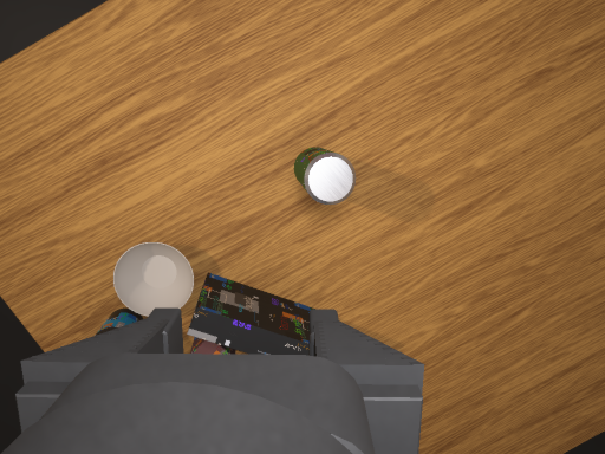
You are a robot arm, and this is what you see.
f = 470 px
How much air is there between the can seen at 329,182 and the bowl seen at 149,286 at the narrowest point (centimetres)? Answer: 16.7
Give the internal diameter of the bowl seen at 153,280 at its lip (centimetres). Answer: 9.4
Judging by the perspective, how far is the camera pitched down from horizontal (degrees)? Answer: 76
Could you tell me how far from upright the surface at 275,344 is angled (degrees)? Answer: 90
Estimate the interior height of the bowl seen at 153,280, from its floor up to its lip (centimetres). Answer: 3.3
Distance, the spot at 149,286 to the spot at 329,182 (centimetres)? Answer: 29.0
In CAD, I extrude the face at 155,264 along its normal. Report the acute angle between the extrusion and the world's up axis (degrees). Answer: 0
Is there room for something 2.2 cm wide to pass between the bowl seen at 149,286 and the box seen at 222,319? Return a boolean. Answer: false
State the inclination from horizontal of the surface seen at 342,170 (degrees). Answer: 1
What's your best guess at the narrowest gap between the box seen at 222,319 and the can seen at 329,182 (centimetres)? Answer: 15.1
